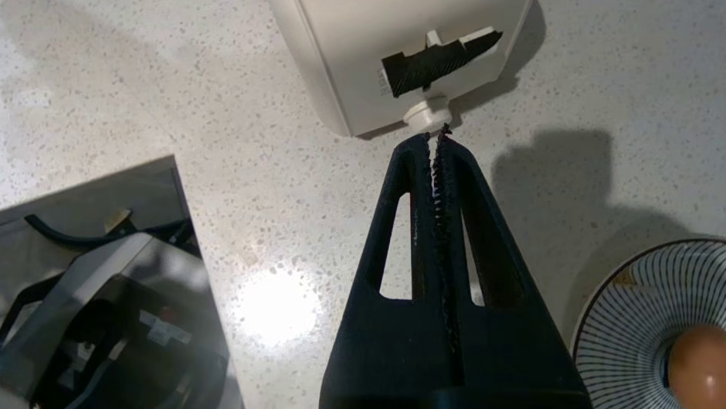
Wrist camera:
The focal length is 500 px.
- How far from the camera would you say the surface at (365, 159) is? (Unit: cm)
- The camera is 37.7 cm from the surface at (365, 159).
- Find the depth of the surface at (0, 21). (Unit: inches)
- Its depth is about 15.6 in.
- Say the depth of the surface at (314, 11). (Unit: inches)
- I'd say 8.3 in.
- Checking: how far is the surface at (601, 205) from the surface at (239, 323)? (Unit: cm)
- Around 28.4 cm.
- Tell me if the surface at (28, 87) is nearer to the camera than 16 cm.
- no
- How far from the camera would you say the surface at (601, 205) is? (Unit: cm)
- Close to 36.6 cm.
